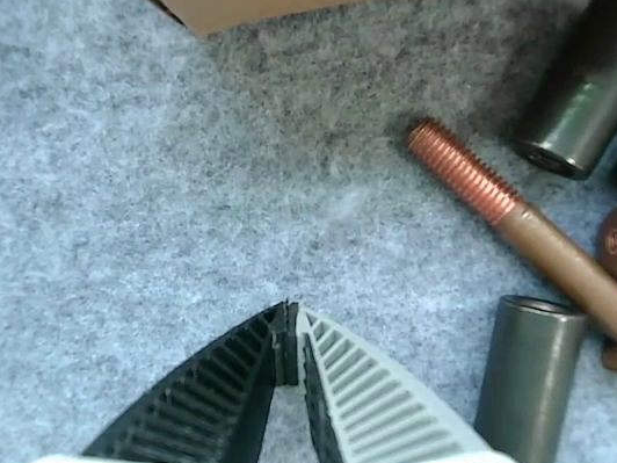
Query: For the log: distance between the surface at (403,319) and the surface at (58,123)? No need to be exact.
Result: 0.10 m.
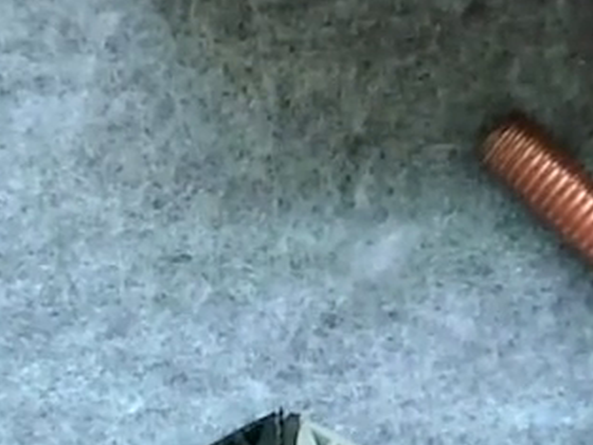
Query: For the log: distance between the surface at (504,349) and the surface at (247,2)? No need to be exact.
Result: 0.07 m.
